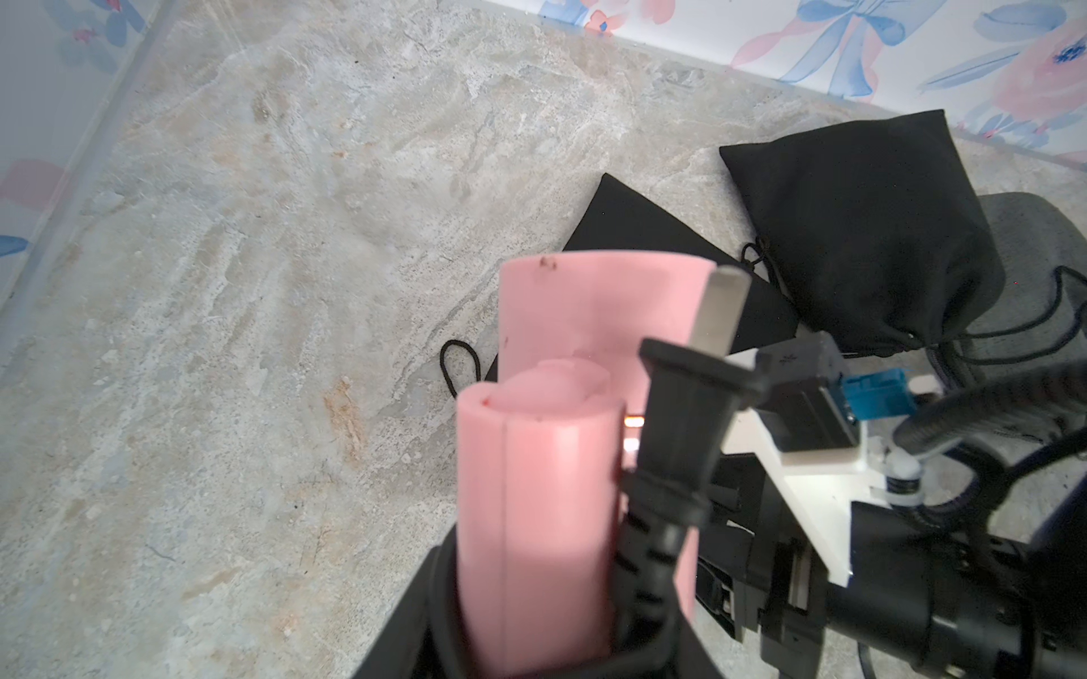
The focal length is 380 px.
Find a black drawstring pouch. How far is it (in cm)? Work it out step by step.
Pixel: (862, 206)
Opposite edges: (829, 127), (917, 348)
Span in pixels = √((917 − 829)² + (348 − 127)²) = 238 px
Physical span ≈ 19.2 cm
Distance from the camera = focal length × physical span / span in pixels = 380 × 19.2 / 238 = 30.7 cm
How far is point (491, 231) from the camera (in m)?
0.315
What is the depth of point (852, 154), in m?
0.322
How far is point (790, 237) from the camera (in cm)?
33.0
